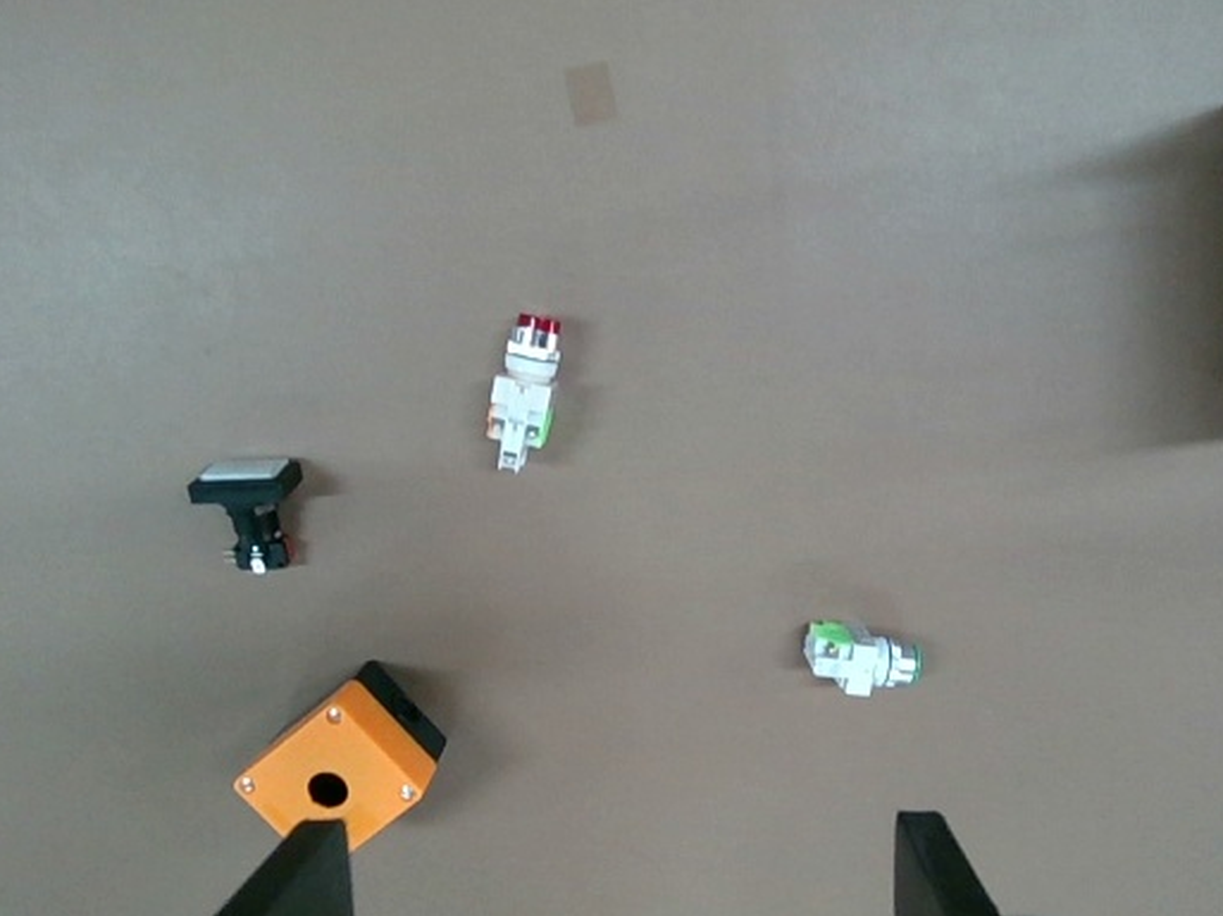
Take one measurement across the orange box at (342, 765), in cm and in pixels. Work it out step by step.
Actual size ≈ 7.1 cm
Opposite edges: (301, 721), (392, 819)
Apparent size = √((392 − 301)² + (819 − 721)²) = 134 px
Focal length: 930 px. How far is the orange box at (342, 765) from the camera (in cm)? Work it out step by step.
Distance = focal length × actual size / apparent size = 930 × 7.1 / 134 = 49.3 cm
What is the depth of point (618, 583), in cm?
54.5
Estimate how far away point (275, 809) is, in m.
0.492
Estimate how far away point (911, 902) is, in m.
0.138
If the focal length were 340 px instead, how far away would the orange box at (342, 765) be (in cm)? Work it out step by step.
Distance = focal length × actual size / apparent size = 340 × 7.1 / 134 = 18.0 cm
